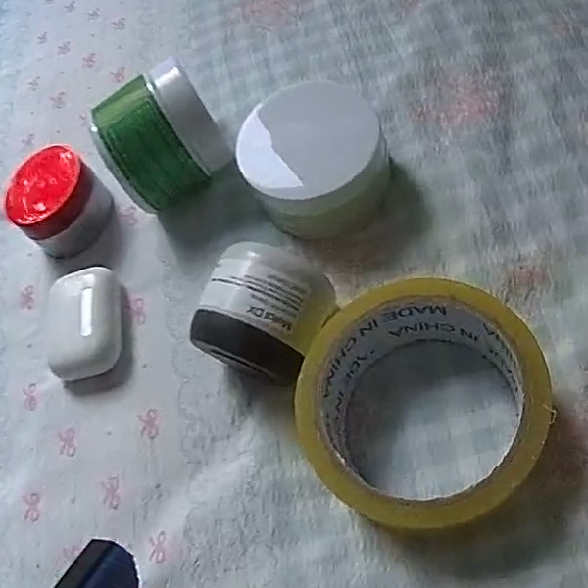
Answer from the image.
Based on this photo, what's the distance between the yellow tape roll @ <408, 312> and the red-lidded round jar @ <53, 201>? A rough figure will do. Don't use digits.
Nineteen centimetres.

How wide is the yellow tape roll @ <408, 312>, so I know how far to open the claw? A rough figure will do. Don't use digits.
Nine centimetres.

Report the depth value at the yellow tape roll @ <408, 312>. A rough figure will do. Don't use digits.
Twenty-three centimetres.

